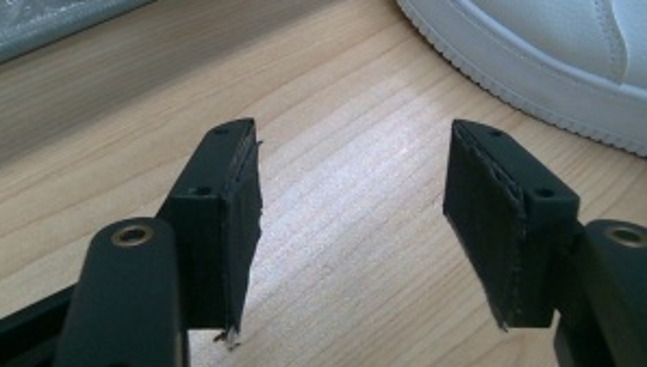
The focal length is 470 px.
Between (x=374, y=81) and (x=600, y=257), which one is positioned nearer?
(x=600, y=257)

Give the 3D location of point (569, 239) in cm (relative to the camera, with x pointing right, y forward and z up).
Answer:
(4.1, 7.9, -0.9)

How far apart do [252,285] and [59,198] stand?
0.239 feet

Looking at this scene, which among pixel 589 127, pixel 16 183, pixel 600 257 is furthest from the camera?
pixel 589 127

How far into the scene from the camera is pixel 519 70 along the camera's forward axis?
7.72 inches

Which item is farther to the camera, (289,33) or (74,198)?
(289,33)

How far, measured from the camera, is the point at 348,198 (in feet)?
0.579

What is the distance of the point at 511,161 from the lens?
0.294 feet

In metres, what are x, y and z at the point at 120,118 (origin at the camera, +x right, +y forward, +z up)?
(-0.077, 0.178, 0.025)

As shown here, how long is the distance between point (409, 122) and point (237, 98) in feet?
0.234

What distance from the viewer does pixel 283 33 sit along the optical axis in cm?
21.0

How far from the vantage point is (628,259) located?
6.8cm

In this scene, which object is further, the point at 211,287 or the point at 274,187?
the point at 274,187

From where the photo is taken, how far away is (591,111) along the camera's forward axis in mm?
195

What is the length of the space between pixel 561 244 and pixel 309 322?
0.305 ft

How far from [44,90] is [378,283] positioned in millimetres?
145

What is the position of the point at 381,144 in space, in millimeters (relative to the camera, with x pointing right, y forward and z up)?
(23, 190, 16)

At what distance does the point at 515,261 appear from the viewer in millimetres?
82

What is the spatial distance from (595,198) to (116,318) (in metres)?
0.192

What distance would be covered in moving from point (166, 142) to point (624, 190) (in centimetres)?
18.7

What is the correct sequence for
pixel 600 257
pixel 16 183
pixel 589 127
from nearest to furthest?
pixel 600 257 → pixel 16 183 → pixel 589 127

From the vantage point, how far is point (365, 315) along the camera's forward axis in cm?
15.7

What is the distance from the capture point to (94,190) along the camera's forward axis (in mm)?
164
